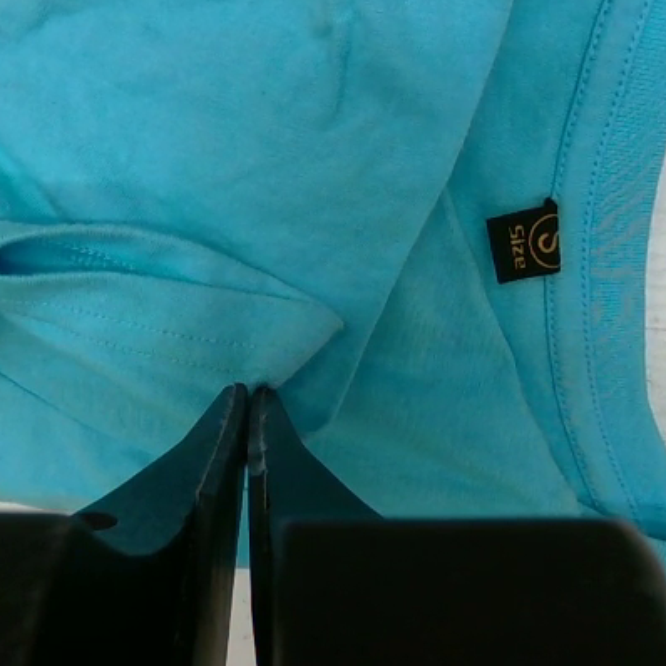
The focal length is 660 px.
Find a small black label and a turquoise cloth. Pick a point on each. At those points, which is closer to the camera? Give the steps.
Small black label: pixel (522, 236), depth ≈ 15.4 cm
Turquoise cloth: pixel (81, 178), depth ≈ 17.5 cm
Comparison: 15.4 < 17.5
Closer to the camera: small black label
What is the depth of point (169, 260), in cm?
17.3
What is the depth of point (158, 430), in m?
0.197
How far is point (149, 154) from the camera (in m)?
0.169
